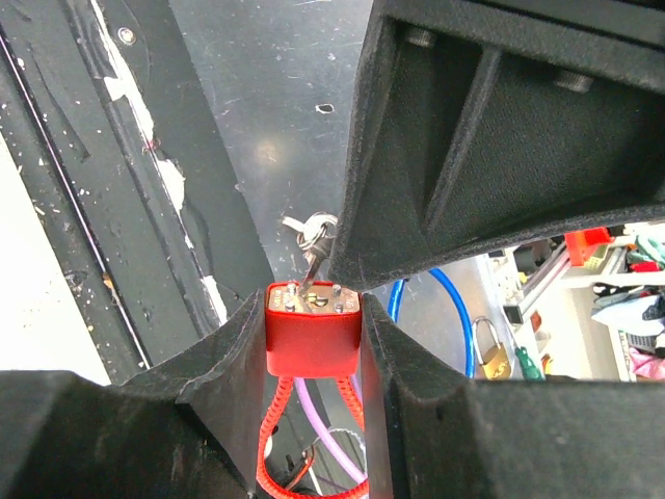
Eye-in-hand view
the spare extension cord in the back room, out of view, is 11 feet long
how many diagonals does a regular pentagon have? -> five diagonals
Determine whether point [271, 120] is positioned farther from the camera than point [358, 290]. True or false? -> True
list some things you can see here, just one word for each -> keys, cables, shelves, table
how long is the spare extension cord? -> the spare extension cord is 11 feet long.
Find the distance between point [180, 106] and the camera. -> Roughly 327 millimetres
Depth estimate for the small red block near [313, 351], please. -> Roughly 139 millimetres
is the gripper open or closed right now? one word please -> closed
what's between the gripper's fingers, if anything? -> a red lock-like block with a red loop
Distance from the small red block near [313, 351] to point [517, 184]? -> Roughly 84 millimetres
